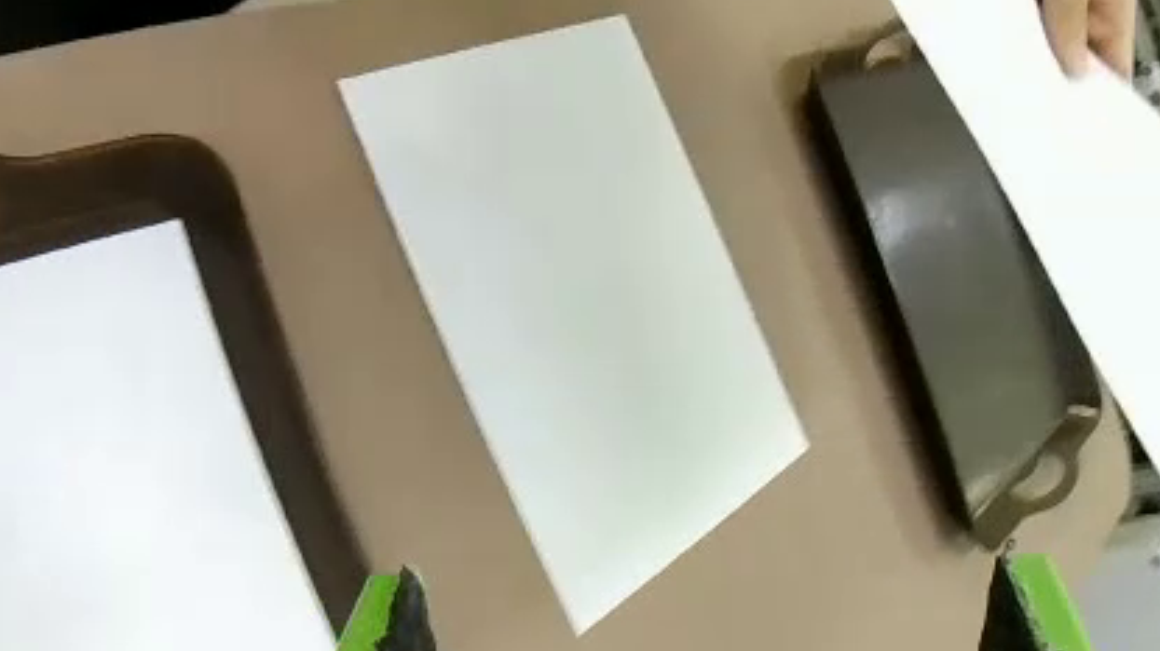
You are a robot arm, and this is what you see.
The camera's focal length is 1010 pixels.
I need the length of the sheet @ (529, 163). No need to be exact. 30 cm
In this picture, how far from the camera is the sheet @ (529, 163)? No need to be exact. 53 cm
